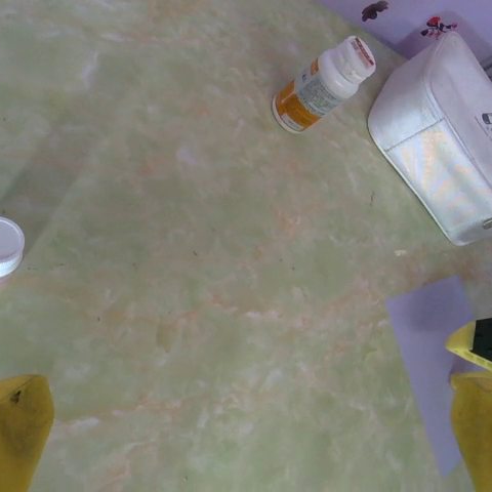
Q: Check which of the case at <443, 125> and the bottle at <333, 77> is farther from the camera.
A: The case.
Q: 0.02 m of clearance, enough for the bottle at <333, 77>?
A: No.
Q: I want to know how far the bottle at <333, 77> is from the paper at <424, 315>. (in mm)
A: 307 mm.
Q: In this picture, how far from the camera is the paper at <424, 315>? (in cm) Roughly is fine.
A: 50 cm.
